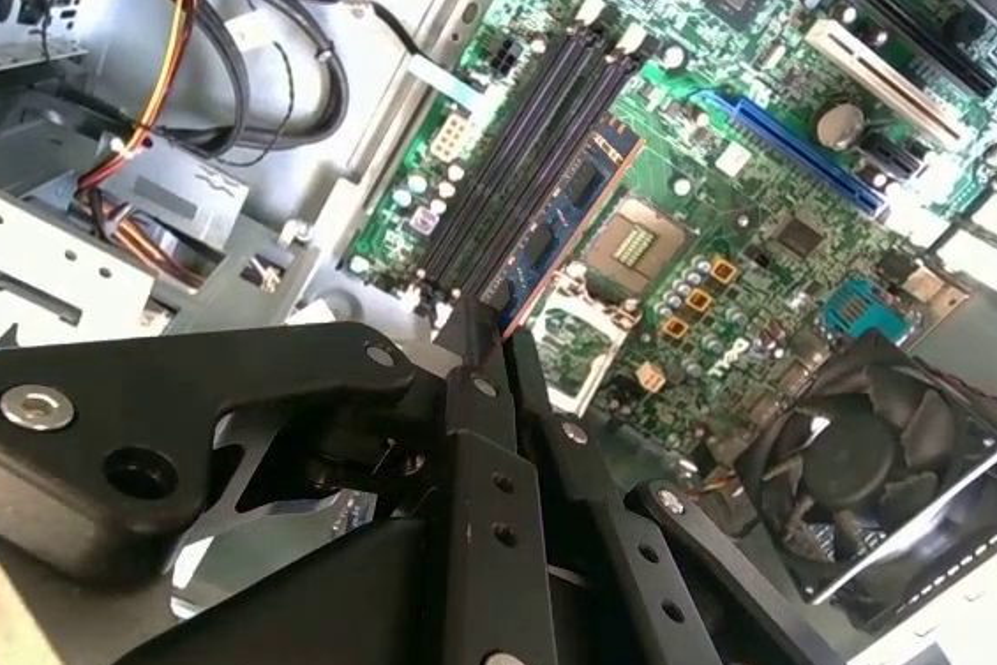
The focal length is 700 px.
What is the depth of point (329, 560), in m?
0.076
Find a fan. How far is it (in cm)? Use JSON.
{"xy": [854, 480], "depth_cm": 28.0}
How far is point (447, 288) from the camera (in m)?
0.351
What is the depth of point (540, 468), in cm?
11.4
